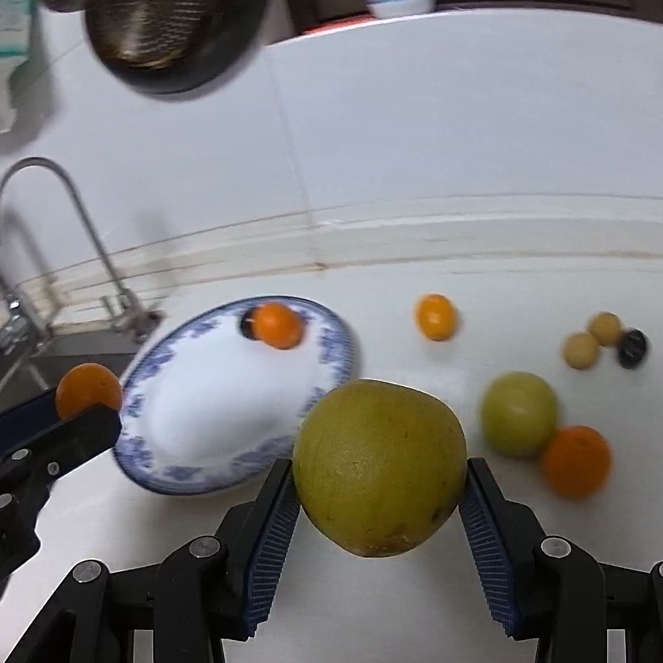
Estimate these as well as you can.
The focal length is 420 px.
[INFO] farther item, the green fruit vs the dark plum: the dark plum
[INFO] the large yellow-green pear width: 45 millimeters
[INFO] distance from the dark plum at (x=632, y=348) to the plate at (x=210, y=412): 317 millimeters
[INFO] sensor-to-plate distance: 304 millimeters
